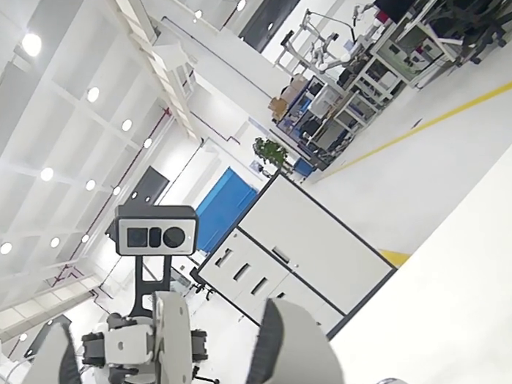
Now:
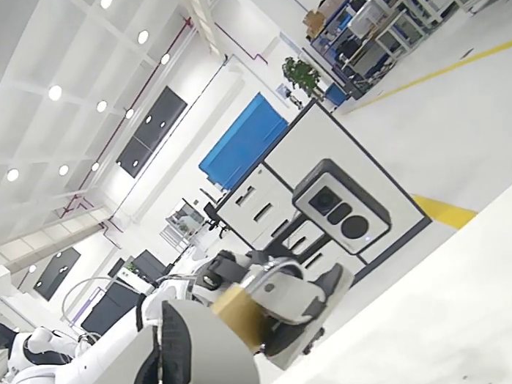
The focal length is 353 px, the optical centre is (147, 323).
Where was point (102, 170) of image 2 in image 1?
[92, 241]
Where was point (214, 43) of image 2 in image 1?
[191, 128]
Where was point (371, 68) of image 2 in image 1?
[333, 143]
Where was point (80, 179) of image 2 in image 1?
[70, 251]
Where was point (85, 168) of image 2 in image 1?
[75, 240]
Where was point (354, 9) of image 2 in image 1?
[313, 94]
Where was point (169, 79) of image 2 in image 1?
[152, 160]
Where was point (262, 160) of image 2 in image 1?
[237, 225]
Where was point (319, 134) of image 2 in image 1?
[287, 200]
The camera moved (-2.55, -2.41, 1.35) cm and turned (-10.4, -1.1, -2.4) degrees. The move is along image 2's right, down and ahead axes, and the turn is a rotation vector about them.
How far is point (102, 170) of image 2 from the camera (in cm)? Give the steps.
In image 1: (92, 241)
Lens distortion: small
Corrected for the turn = (92, 241) rotated by (10.4, 1.1, 2.4) degrees = (101, 168)
Disparity in y = 168 - 170 = -2 px, too small to triangulate
Depth ≈ 631.1 cm
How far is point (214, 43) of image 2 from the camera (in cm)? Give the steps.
In image 1: (191, 128)
Lens distortion: too large to triangulate
Depth ≈ 565.3 cm
